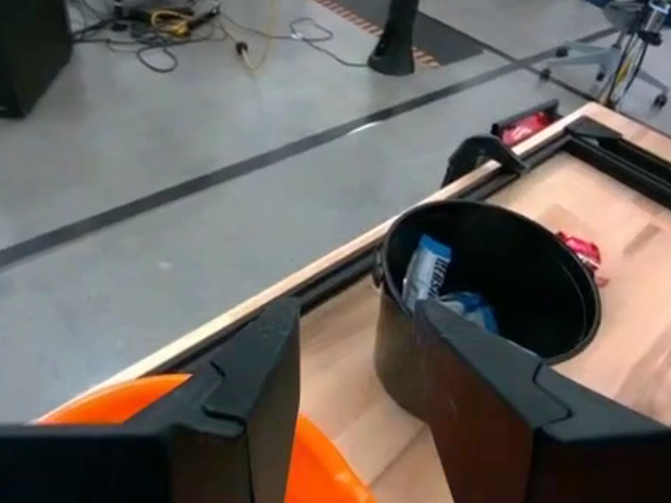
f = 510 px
Ignoring sideways offset, the black bucket located at (493, 298) is ahead of the fingertips along the gripper's axis by 284 millimeters.
Seen from the wrist camera, the black bucket located at (493, 298) is offset from the fingertips by 140 millimeters to the right.
